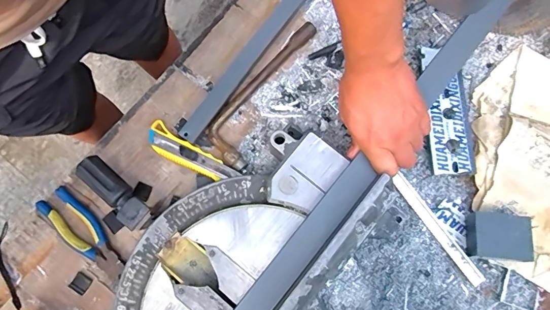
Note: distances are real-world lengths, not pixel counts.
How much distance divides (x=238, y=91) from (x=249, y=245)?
0.248 m

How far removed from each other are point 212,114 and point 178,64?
4.03 inches

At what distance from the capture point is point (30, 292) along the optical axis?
1.867 feet

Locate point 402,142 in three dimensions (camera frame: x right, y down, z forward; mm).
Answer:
(155, -15, 481)

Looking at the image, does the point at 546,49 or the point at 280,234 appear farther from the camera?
the point at 546,49

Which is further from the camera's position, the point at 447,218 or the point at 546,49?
the point at 546,49

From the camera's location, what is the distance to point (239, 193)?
544mm

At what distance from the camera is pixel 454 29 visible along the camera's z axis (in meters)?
0.665

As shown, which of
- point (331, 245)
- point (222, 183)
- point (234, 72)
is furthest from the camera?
point (234, 72)

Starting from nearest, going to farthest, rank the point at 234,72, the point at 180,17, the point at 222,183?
1. the point at 222,183
2. the point at 234,72
3. the point at 180,17

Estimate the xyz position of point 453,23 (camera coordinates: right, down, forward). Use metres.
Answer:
(0.300, -0.221, 0.663)

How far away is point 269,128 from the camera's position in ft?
2.029

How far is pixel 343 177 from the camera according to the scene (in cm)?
51.9

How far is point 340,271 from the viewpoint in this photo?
49.4 centimetres

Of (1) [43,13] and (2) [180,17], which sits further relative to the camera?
(2) [180,17]

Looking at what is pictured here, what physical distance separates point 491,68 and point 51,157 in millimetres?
1298

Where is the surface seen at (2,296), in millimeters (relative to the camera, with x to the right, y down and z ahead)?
(-393, 204, 570)

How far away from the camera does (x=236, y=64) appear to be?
0.632m

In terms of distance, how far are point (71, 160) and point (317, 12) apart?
3.371 feet

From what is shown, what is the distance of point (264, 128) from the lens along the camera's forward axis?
617 millimetres

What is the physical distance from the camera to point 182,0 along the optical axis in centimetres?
141.5

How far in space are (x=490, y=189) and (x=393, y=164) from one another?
0.209 meters

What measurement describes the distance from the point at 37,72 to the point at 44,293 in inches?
12.66
